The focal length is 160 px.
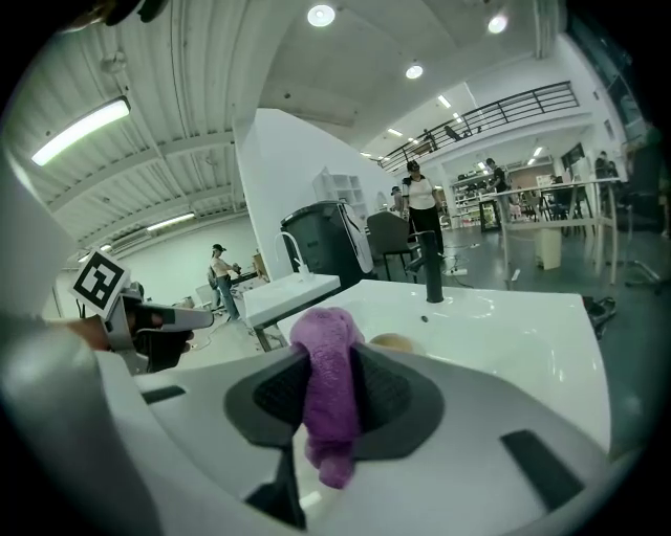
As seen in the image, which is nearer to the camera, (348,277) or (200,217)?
(348,277)

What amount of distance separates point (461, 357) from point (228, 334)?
2.897 metres

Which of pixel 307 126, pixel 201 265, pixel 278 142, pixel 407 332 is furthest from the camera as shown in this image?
pixel 201 265

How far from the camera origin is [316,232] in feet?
4.279

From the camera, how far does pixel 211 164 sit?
1.959m

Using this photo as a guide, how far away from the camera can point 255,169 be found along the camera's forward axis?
1.419m

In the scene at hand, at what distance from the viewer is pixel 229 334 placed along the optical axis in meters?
2.129

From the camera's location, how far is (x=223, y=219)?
11.951 feet

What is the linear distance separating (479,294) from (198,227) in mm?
4949

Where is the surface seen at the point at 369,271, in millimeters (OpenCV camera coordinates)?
(363, 76, 1614)

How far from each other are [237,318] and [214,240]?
2.238 metres

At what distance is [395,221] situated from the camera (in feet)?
4.269

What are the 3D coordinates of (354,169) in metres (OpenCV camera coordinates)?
(0.454, -2.142, 3.213)

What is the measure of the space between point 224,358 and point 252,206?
182.0 centimetres

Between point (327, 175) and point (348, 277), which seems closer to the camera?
point (348, 277)

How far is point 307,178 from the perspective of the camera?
2.450 m

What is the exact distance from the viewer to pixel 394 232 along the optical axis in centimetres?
135.9
